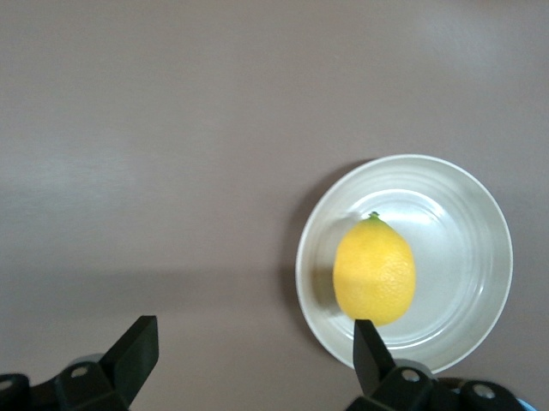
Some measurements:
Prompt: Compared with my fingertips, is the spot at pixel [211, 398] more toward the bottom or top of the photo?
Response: Bottom

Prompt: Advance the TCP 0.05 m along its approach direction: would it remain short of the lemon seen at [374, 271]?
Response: Yes

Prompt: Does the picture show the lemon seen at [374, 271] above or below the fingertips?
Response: Above

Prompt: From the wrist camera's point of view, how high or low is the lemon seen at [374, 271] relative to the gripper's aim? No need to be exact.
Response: Up by 0.01 m

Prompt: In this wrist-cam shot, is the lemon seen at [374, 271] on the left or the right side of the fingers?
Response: Right

